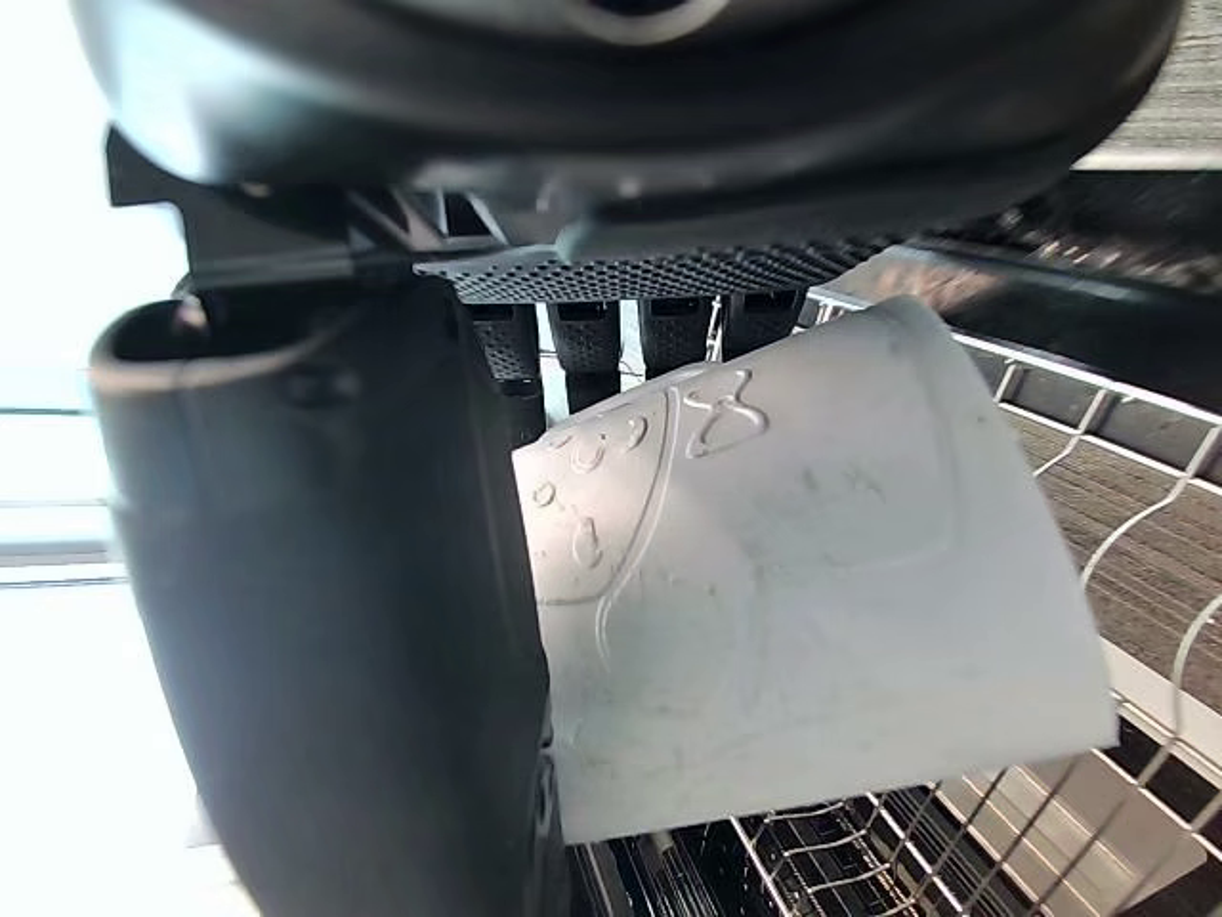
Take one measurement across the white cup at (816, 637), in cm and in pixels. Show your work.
Actual span: about 6.1 cm
Edges: (763, 350), (845, 795)
Span in pixels = sqrt((845 - 763)^2 + (795 - 350)^2) = 452 px
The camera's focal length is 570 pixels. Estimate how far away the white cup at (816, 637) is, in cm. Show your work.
Depth = focal length * actual span / span in pixels = 570 * 6.1 / 452 = 7.7 cm
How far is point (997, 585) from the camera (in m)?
0.07
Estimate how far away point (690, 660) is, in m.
0.08
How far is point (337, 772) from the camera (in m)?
0.05
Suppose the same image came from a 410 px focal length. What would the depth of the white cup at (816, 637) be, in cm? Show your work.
Depth = focal length * actual span / span in pixels = 410 * 6.1 / 452 = 5.5 cm
